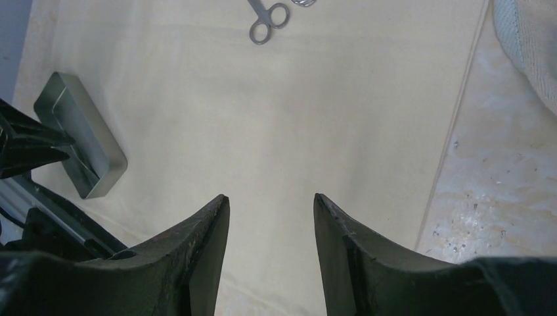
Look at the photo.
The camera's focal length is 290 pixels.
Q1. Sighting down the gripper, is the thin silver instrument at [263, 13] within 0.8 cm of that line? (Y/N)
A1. N

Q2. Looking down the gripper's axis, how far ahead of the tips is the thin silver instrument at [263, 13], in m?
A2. I'd say 0.259 m.

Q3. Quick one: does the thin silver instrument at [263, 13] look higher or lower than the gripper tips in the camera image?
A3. In the camera image, the thin silver instrument at [263, 13] appears higher than the gripper tips.

